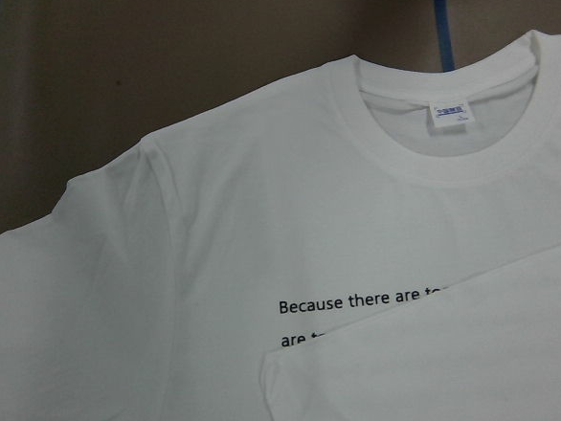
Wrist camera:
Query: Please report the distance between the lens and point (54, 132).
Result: 37.1 centimetres.
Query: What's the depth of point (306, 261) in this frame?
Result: 32.8 centimetres.
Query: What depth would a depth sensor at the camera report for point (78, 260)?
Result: 34.0 centimetres.
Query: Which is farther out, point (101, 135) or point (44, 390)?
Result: Point (101, 135).
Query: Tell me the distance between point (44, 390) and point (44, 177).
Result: 16.2 centimetres.
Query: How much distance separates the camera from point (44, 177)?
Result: 36.1 centimetres.
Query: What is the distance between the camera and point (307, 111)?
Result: 35.9 centimetres.
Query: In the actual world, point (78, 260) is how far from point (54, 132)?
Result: 11.3 centimetres.
